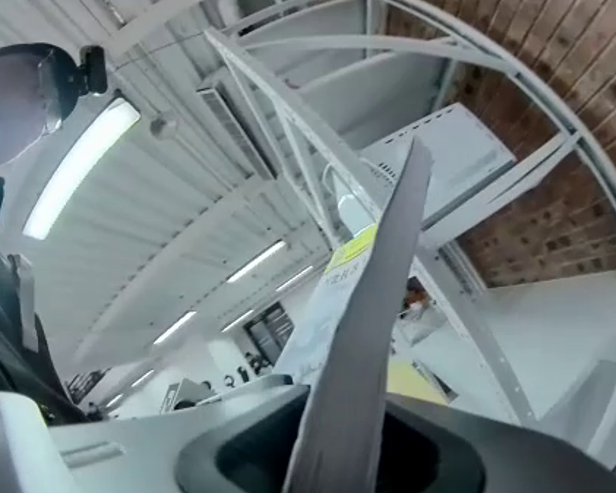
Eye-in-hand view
the spot at pixel 290,303 / the spot at pixel 449,171 distance (metres) = 5.399
range delta the spot at pixel 403,107 minus the spot at pixel 449,171 (metres) = 0.221
camera range to the spot at pixel 201,108 (metres) = 1.614
closest between the spot at pixel 237,242 and the spot at pixel 290,303 = spot at pixel 237,242
the spot at pixel 430,132 distance from lens (metres) = 0.486
the spot at pixel 468,116 distance to camera (metres) = 0.484
the spot at pixel 430,132 to the spot at pixel 201,108 straight line (metres) = 1.820
